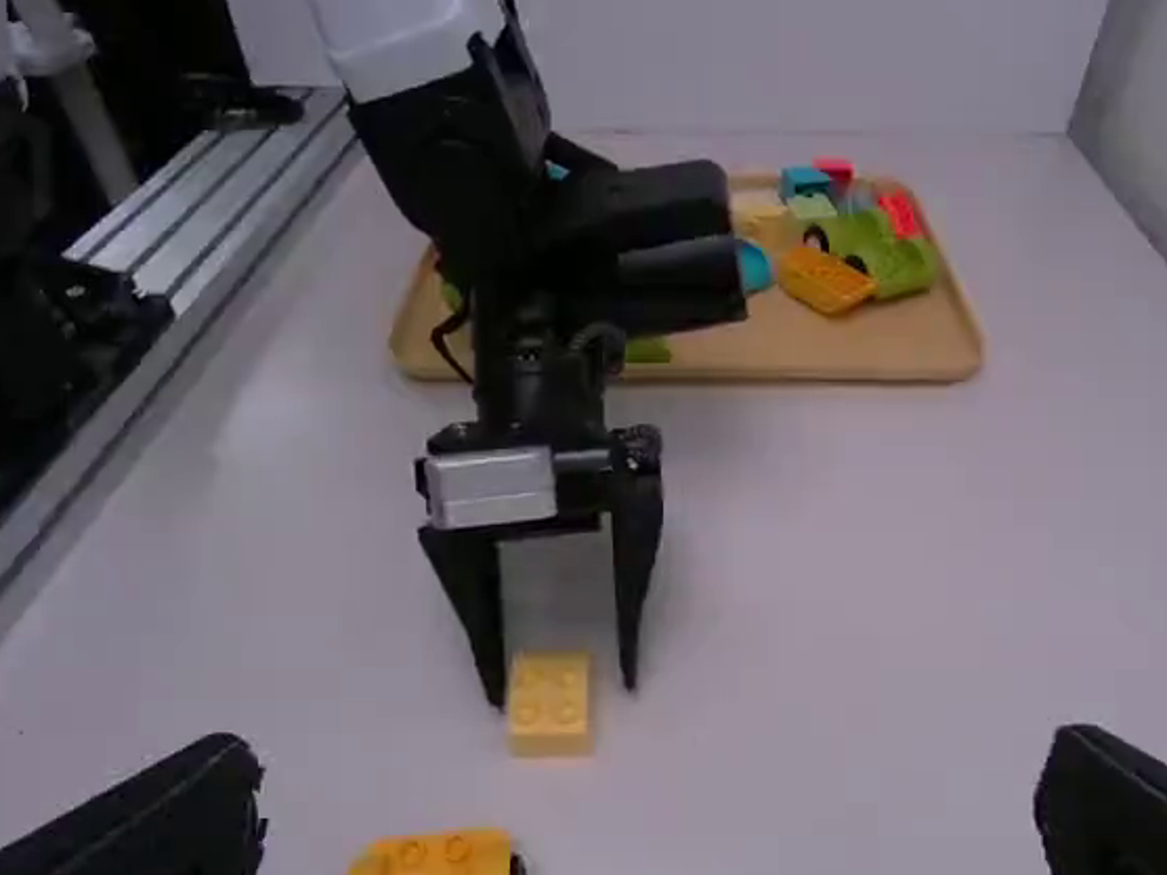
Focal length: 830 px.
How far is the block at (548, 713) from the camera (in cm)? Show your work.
Physical span ≈ 4.1 cm
Endpoints: (548, 653), (548, 756)
Apparent span = 756 − 653 = 103 px
Depth = focal length × physical span / apparent span = 830 × 4.1 / 103 = 33.0 cm
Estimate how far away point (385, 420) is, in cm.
48.7
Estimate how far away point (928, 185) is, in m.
0.70
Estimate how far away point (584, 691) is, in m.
0.34
